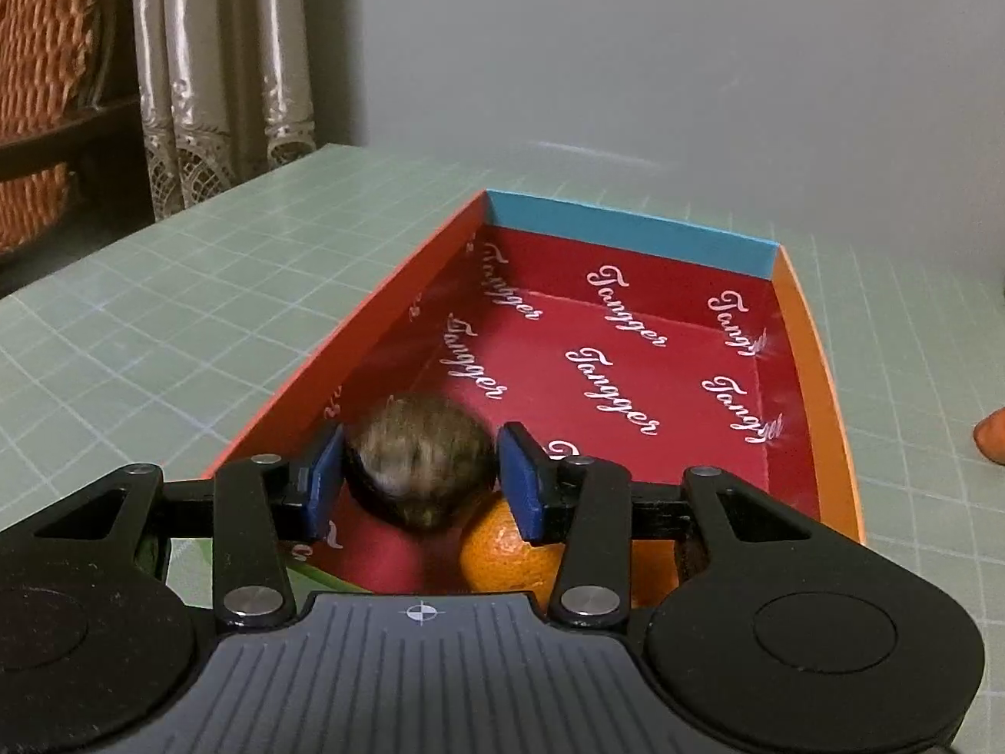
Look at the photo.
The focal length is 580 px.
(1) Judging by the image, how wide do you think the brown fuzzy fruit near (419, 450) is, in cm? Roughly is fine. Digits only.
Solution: 4
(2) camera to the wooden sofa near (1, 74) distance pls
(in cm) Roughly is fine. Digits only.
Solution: 84
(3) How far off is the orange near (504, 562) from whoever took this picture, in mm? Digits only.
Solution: 137
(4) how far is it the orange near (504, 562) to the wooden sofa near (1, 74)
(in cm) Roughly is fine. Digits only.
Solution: 121
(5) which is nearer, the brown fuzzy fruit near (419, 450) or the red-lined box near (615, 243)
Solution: brown fuzzy fruit
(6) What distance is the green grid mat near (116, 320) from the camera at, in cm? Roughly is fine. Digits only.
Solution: 30
